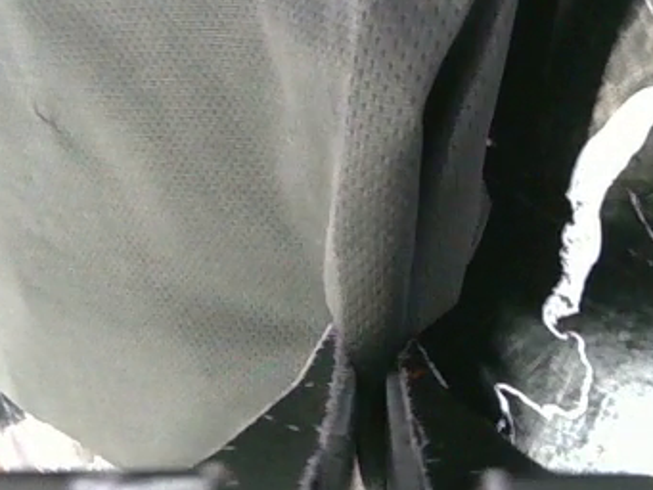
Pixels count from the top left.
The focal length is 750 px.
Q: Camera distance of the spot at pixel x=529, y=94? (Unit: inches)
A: Maybe 4.3 inches.
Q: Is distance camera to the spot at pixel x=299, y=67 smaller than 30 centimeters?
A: Yes.
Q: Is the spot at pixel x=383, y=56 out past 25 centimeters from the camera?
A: No.
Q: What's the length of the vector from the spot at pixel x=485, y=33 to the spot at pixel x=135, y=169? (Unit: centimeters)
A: It's about 8.5 centimeters.
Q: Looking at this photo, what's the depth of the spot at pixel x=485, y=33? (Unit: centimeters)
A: The camera is 9.9 centimeters from the spot at pixel x=485, y=33.
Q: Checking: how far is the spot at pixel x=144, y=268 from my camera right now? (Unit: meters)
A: The depth is 0.172 meters.
